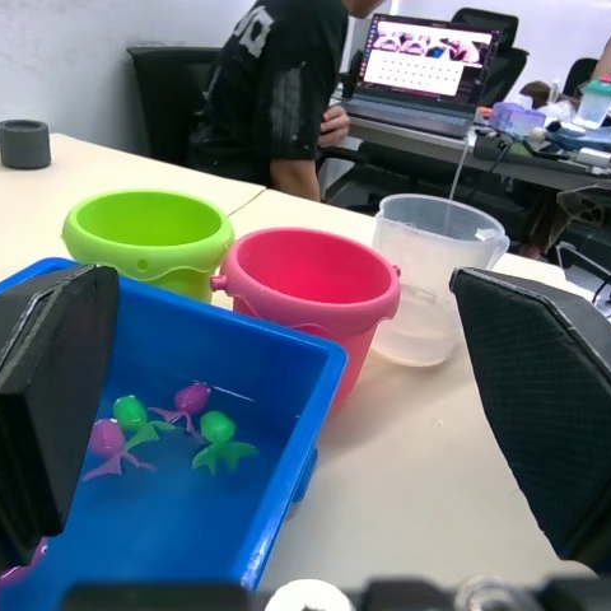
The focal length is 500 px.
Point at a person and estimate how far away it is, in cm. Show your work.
Location: (271, 89)
Endpoints: (216, 64), (331, 96)
Size in the image = √((331 − 216)² + (96 − 64)²) = 119 px
True size ≈ 24.0 cm
Depth = focal length × true size ÷ size in the image = 500 × 24.0 ÷ 119 = 100.8 cm
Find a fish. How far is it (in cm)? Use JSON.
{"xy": [192, 399], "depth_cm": 30.4}
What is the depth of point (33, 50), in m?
0.784
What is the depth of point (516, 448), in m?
0.078
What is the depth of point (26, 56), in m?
0.777
